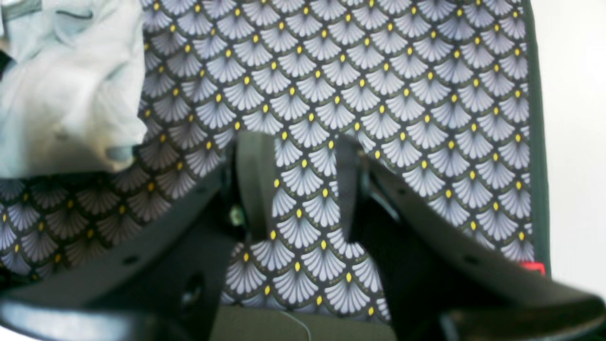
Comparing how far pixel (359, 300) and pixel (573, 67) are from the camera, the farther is pixel (573, 67).
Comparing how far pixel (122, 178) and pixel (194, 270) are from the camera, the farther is pixel (122, 178).
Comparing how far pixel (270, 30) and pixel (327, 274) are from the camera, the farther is pixel (270, 30).
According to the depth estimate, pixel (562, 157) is 21.5 cm from the camera.
